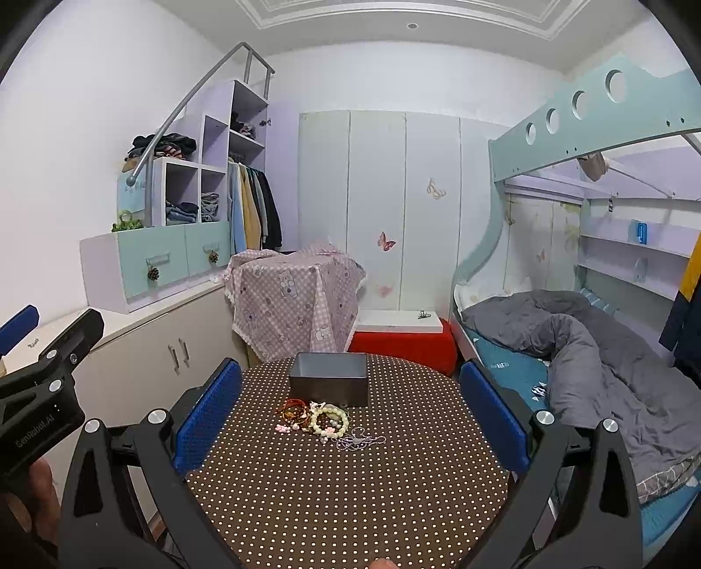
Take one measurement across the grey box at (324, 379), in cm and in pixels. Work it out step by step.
Actual size ≈ 14.0 cm
Edge pixels: (288, 379), (368, 380)
Size in pixels = √((368 - 288)² + (380 - 379)²) = 80 px
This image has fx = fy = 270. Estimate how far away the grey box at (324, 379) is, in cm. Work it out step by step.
Distance from the camera = focal length × actual size / size in pixels = 270 × 14.0 / 80 = 47.2 cm
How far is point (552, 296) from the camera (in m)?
1.355
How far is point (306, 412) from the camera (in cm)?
43.5
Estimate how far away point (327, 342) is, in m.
1.175
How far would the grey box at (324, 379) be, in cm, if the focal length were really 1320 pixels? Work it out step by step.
Distance from the camera = focal length × actual size / size in pixels = 1320 × 14.0 / 80 = 231.0 cm
